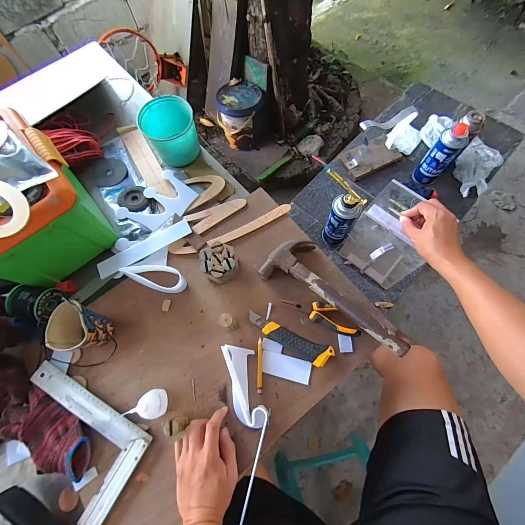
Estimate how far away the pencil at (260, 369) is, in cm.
50.0
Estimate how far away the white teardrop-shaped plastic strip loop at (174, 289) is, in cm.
56.5
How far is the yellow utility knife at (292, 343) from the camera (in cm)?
50.6
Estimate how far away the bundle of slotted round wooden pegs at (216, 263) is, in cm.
55.2
